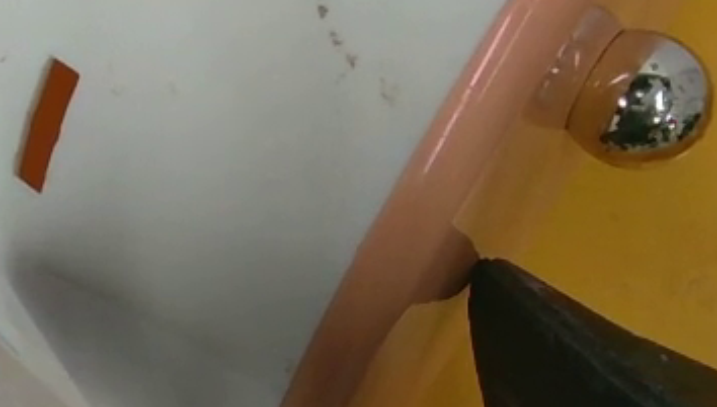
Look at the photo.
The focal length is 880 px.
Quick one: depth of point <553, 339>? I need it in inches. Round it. 5 in
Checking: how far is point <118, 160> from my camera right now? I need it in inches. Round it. 5 in
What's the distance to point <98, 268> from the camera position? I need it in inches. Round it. 5 in
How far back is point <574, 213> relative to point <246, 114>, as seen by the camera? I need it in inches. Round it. 5 in
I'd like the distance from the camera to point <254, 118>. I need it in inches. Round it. 5 in
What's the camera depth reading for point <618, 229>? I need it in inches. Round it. 10 in
